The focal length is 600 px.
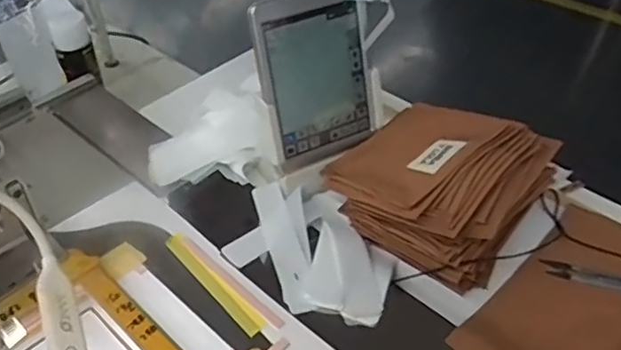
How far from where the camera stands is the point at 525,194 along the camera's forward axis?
0.70 m

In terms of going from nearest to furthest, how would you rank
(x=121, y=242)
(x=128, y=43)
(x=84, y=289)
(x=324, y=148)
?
(x=84, y=289) → (x=121, y=242) → (x=324, y=148) → (x=128, y=43)

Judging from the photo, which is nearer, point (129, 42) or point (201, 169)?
point (201, 169)

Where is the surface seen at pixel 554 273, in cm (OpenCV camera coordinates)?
(26.9, 11.1, 69.7)

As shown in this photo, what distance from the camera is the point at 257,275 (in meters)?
0.66

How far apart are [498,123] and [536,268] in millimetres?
172

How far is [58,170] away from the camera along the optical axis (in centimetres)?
76.6

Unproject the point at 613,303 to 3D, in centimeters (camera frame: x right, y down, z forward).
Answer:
(31.9, 13.7, 66.9)

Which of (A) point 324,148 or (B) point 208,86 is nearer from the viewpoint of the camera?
(A) point 324,148

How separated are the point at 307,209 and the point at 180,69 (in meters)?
0.57

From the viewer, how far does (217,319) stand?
0.61 meters

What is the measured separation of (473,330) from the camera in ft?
2.00

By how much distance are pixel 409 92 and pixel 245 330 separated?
2417 mm

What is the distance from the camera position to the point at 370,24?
2.414 feet

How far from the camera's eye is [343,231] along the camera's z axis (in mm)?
704

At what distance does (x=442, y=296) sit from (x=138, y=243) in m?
0.35

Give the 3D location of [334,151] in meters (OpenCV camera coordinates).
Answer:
(0.028, -0.029, 0.770)

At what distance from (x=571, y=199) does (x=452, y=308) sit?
0.22m

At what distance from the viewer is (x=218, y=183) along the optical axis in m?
0.77

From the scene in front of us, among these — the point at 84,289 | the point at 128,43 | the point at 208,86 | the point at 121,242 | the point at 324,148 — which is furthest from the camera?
the point at 128,43

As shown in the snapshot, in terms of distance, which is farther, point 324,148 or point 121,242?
point 324,148

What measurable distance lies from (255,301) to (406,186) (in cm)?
21.3

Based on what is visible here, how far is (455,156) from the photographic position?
2.265ft
